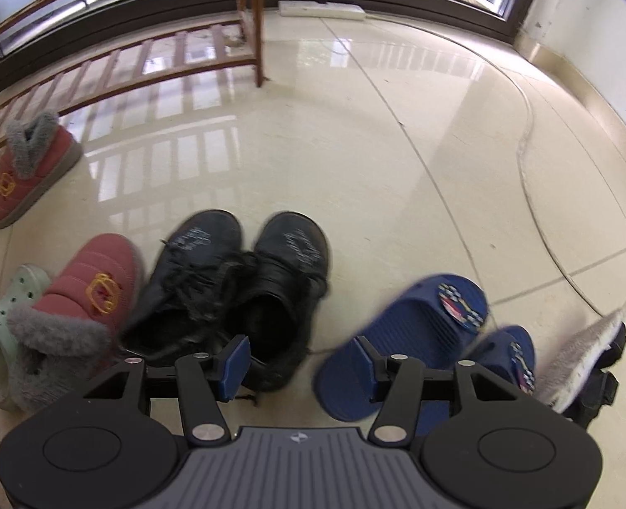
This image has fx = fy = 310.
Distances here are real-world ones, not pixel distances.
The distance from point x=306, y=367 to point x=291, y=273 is 8.8 cm.
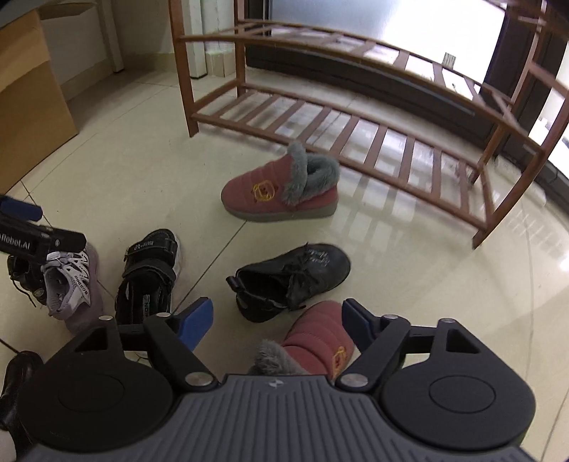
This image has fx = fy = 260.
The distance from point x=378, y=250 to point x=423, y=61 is 43.5 cm.
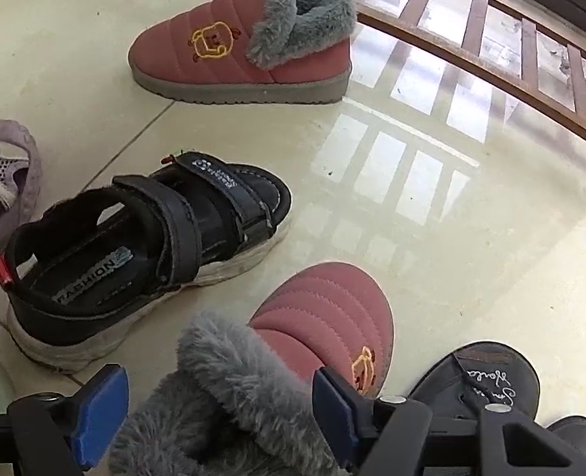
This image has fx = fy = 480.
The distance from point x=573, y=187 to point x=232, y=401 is 43.3 cm.
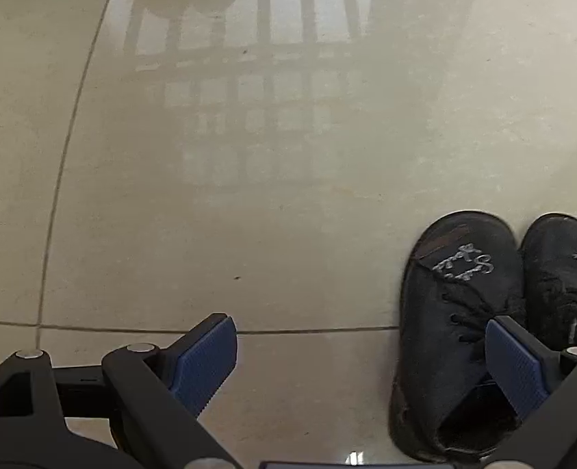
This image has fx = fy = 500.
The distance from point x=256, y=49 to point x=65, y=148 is 18.2 cm.
